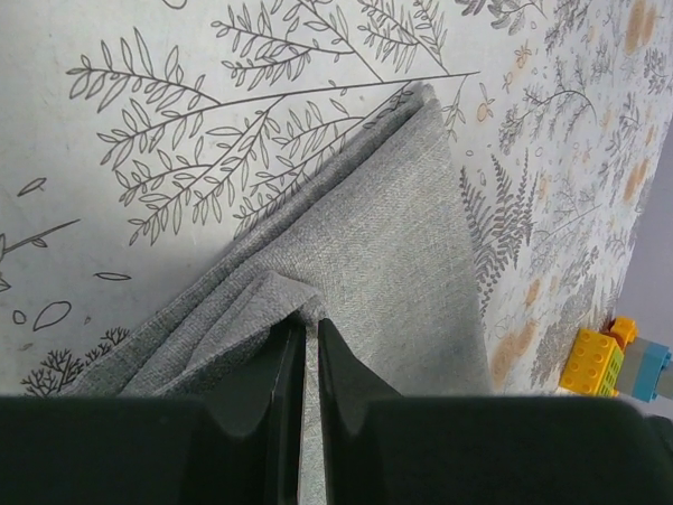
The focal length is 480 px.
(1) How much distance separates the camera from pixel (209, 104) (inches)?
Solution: 4.6 inches.
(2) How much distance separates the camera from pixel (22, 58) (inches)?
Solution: 3.4 inches.
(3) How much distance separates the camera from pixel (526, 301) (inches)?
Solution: 13.5 inches.
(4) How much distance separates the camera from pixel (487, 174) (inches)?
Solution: 9.6 inches.
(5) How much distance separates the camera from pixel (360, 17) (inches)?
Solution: 5.8 inches.
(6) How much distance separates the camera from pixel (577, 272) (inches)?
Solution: 16.9 inches.
